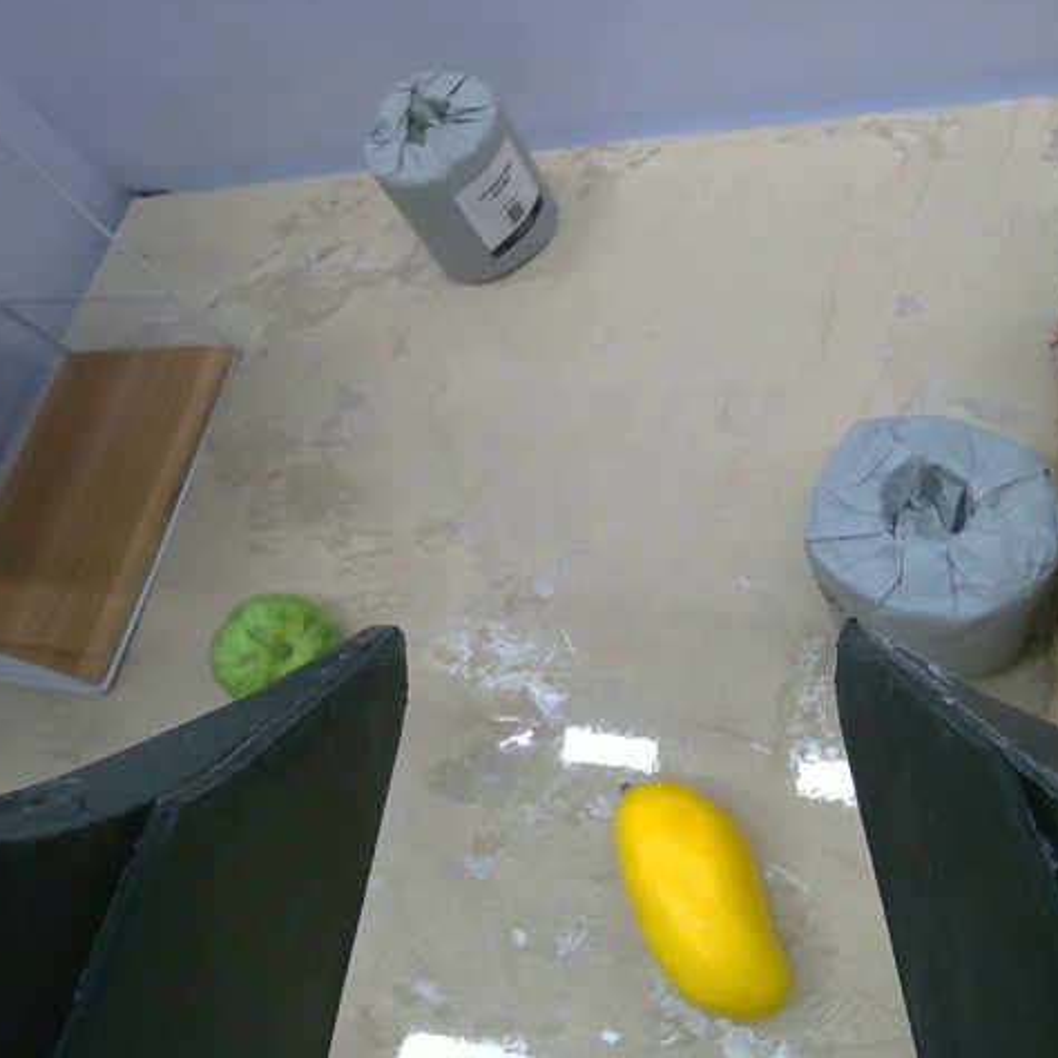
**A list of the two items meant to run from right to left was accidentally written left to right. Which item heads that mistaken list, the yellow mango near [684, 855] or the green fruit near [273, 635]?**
The green fruit

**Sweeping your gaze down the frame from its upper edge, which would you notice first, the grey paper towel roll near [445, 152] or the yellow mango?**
The grey paper towel roll

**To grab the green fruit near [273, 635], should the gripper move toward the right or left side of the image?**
Left

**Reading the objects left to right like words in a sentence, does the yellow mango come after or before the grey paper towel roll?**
After

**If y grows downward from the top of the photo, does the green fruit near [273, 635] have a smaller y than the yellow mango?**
Yes

